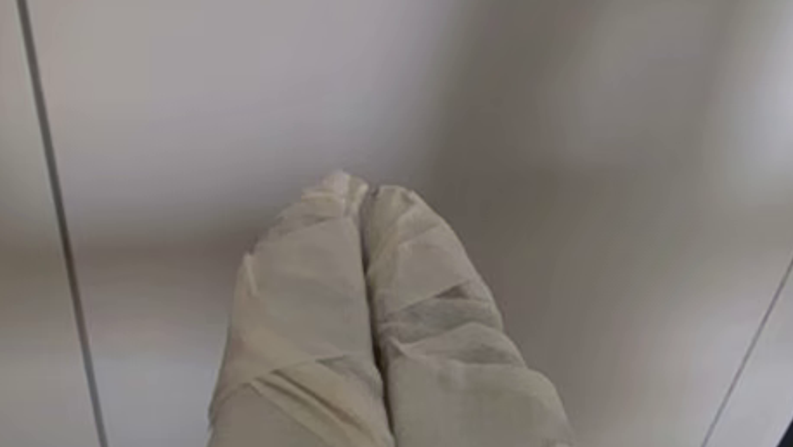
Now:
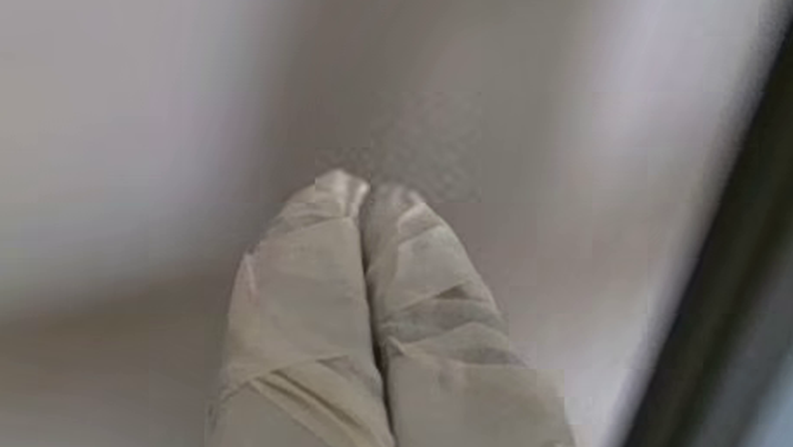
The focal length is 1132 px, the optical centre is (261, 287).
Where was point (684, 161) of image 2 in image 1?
out of view
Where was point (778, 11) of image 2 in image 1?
out of view
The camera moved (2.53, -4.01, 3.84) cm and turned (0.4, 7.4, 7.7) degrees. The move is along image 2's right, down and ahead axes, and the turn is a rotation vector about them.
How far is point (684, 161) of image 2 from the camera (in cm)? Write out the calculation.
Match in image 1: out of view, so can't triangulate
Depth by eye ≈ 65.9 cm
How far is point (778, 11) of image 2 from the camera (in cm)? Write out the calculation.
Match in image 1: out of view, so can't triangulate
Depth by eye ≈ 59.4 cm
